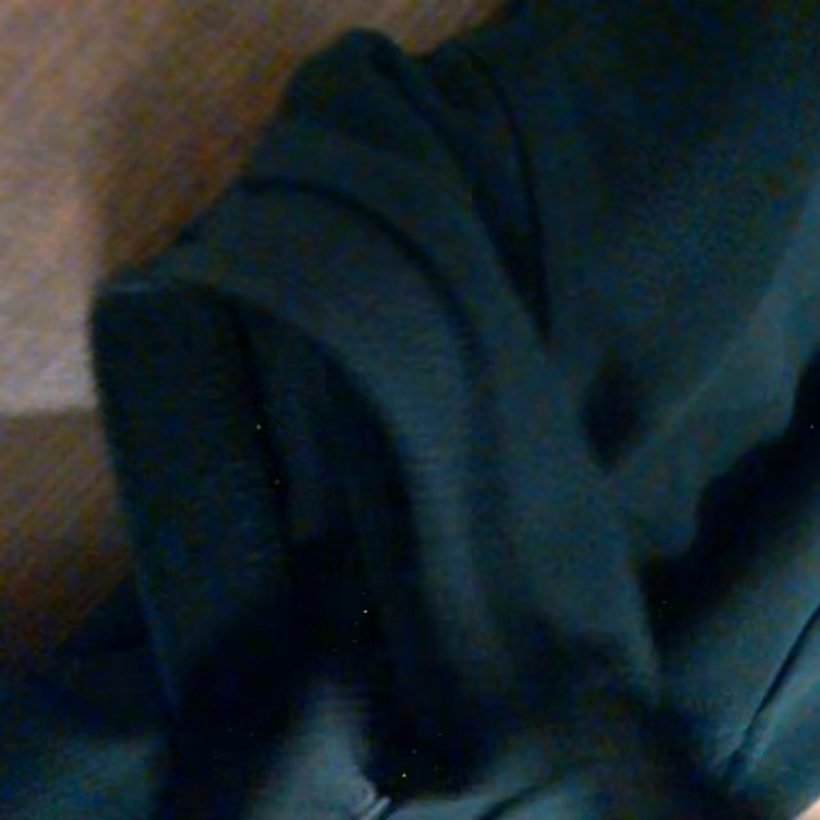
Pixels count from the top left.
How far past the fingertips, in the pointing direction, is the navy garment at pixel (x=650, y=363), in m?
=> 0.050 meters.
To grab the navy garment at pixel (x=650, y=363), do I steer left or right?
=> Right.
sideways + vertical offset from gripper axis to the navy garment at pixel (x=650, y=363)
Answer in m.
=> 0.032 meters right; 0.022 meters up.
